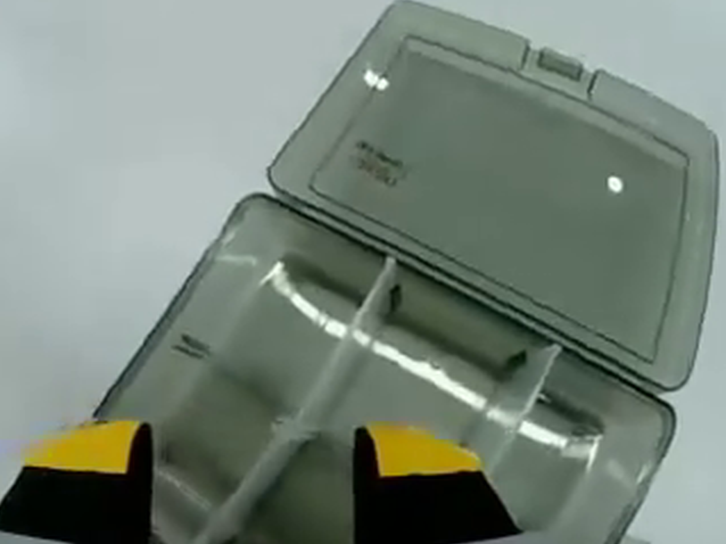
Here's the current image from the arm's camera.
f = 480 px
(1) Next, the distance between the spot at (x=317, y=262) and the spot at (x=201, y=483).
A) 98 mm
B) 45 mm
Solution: A)
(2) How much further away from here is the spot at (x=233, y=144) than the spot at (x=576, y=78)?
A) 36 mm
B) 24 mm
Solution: A)
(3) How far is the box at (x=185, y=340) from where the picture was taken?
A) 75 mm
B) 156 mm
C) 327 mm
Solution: B)
